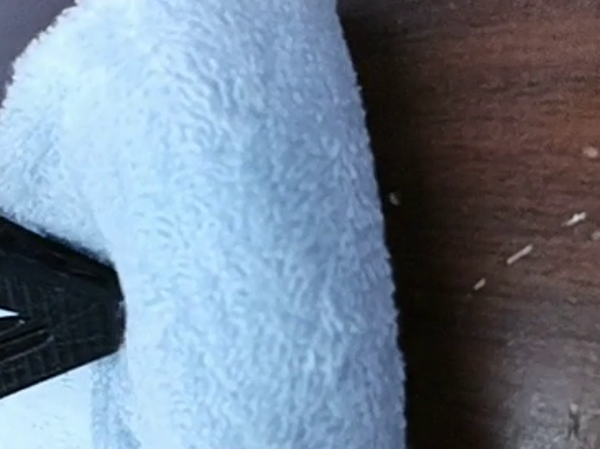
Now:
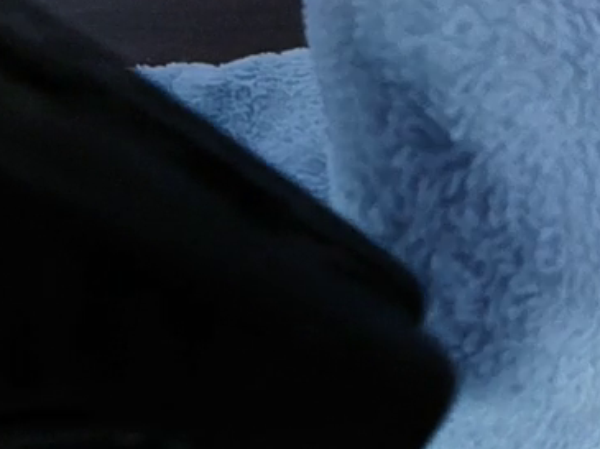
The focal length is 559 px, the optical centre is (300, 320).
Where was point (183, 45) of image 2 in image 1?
out of view
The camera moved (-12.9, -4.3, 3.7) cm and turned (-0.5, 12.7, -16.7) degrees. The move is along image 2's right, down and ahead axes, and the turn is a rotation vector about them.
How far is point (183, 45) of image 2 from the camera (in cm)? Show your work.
Same point in image 1: out of view, so can't triangulate
Depth by eye ≈ 16.4 cm
